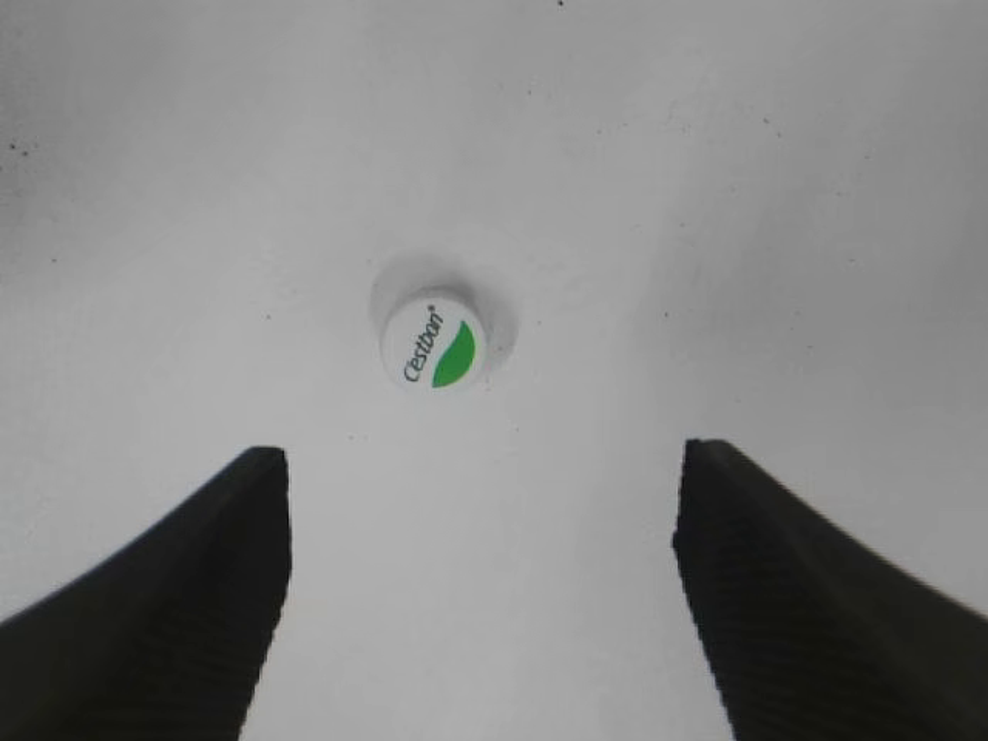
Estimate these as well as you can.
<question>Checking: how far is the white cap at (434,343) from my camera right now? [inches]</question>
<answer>8.4</answer>
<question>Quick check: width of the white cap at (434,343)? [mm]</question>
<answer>29</answer>
